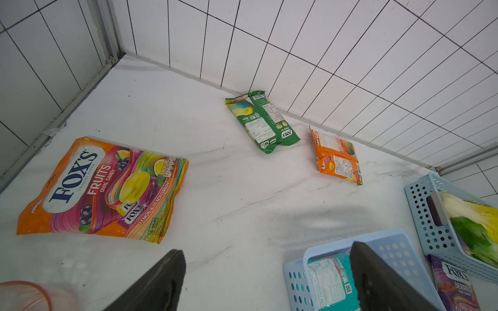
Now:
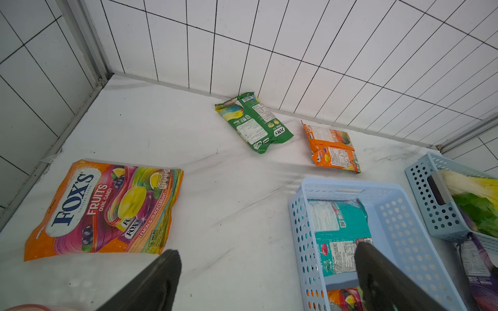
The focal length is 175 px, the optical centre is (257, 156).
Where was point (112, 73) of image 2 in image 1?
[124, 53]
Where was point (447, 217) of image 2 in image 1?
[442, 238]
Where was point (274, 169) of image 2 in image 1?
[278, 170]
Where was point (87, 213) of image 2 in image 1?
[87, 192]
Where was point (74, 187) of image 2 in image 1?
[76, 164]
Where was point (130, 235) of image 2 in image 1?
[130, 220]
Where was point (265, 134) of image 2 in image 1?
[273, 134]
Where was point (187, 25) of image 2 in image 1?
[207, 14]
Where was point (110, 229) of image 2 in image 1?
[110, 212]
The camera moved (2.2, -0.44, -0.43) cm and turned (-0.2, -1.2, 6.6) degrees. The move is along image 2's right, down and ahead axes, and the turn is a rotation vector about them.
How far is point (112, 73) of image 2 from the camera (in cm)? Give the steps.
Same point in image 1: (124, 53)
Lens distortion: small, but non-square pixels can throw off triangulation
Depth ≈ 43.3 cm
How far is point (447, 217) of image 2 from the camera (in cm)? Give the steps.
Same point in image 1: (442, 238)
Lens distortion: small
Corrected for the turn = (442, 238) rotated by (0.2, 1.2, -6.6) degrees = (458, 217)
Shift in x = 458 - 447 = 11 px
Pixels from centre = 458 - 257 = 201 px
Depth = (focal length × move right - pixels from centre × move ahead) / shift = (175 × 2.2 - 201 × (-0.43)) / 11 = (385 - (-86.43)) / 11 = 471.43 / 11 = 42.9 cm
